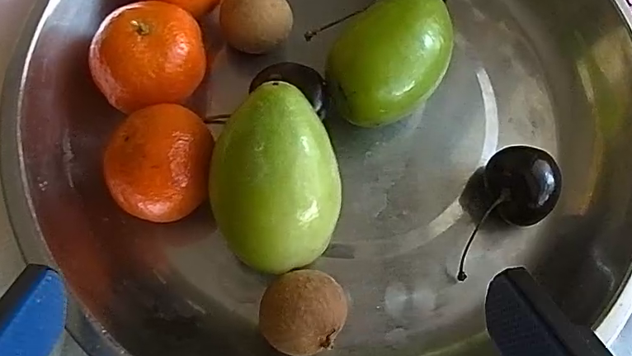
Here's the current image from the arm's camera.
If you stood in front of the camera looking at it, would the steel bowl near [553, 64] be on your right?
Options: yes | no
no
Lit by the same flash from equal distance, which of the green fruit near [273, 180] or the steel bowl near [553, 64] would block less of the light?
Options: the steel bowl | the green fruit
the green fruit
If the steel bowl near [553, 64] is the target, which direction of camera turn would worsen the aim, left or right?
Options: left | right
left
